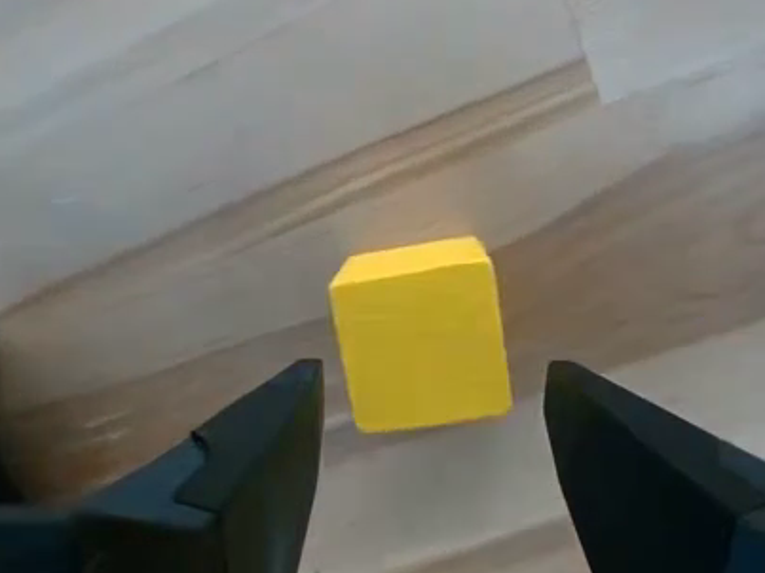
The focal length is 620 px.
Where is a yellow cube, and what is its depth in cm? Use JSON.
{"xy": [420, 334], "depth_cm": 10.8}
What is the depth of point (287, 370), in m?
0.099
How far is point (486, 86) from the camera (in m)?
0.128
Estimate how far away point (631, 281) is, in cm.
13.5
